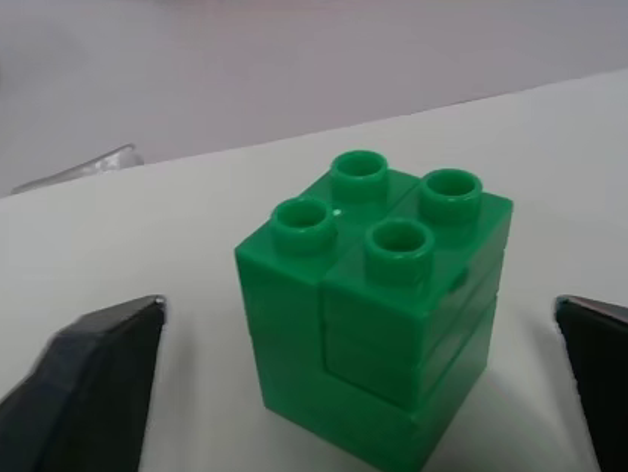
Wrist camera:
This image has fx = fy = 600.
[request] Report the point-to-point distance between the spot at pixel (x=260, y=375) and the green cube at (x=370, y=308). I need it in mm.
[reply] 34 millimeters
[request] What's the z-distance of the green cube at (x=370, y=308) from the camera, in mm?
[reply] 77 millimeters
[request] From the camera's point of view, which is nearer: the spot at pixel (x=260, y=375) or the spot at pixel (x=342, y=138)?
[reply] the spot at pixel (x=260, y=375)
[request] distance from camera to the spot at pixel (x=170, y=160), in mm?
[reply] 189 millimeters
[request] For this image, determine the depth of the spot at pixel (x=329, y=270). I need it in mm.
[reply] 81 millimeters
[request] Find the real distance, not the image one, between the spot at pixel (x=423, y=333) and the spot at pixel (x=229, y=374). I need it in mm.
[reply] 51 millimeters
[request] Next: the spot at pixel (x=423, y=333) or the spot at pixel (x=229, y=374), which is closer to the camera?
[reply] the spot at pixel (x=423, y=333)
[request] How far is the spot at pixel (x=43, y=201) from where the picture was taken, in mm?
[reply] 172 millimeters
